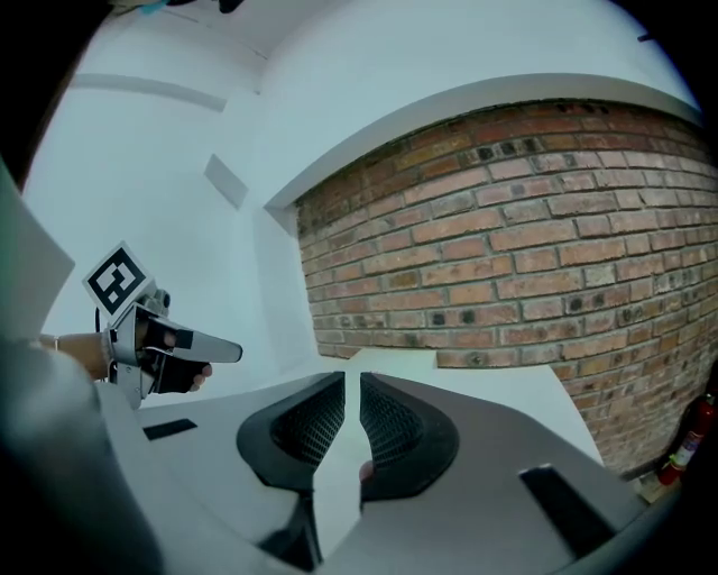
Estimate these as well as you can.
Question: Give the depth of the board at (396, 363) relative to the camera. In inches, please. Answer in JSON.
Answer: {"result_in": 15.8}

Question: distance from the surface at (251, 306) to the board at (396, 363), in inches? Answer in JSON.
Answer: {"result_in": 20.1}

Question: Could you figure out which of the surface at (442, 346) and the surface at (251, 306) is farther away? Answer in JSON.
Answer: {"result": "surface at (251, 306)"}

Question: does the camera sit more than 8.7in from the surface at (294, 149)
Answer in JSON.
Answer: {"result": true}

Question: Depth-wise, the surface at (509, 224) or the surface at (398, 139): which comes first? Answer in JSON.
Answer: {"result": "surface at (509, 224)"}

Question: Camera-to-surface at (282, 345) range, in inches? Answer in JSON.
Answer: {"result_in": 23.2}

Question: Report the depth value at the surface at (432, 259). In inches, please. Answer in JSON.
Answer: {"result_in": 16.7}

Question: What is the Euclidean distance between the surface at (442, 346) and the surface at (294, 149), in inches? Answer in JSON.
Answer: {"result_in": 30.4}

